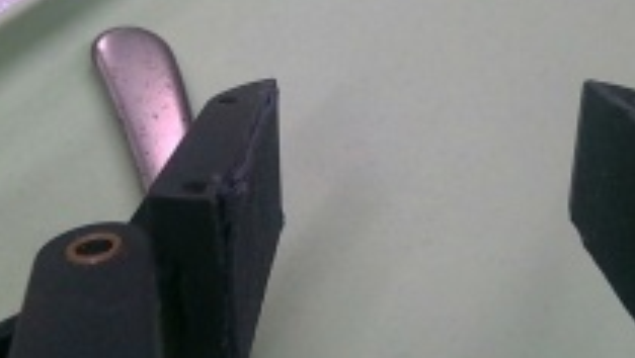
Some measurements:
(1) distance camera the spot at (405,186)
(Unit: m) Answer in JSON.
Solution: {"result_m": 0.161}
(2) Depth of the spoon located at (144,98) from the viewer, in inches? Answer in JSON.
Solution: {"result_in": 6.0}
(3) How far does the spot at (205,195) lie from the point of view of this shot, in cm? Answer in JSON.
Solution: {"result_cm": 7.3}
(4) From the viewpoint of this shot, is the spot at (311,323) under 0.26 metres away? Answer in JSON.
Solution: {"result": true}
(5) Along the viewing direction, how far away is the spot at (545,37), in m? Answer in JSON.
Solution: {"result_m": 0.197}
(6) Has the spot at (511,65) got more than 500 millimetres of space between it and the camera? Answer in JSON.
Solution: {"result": false}
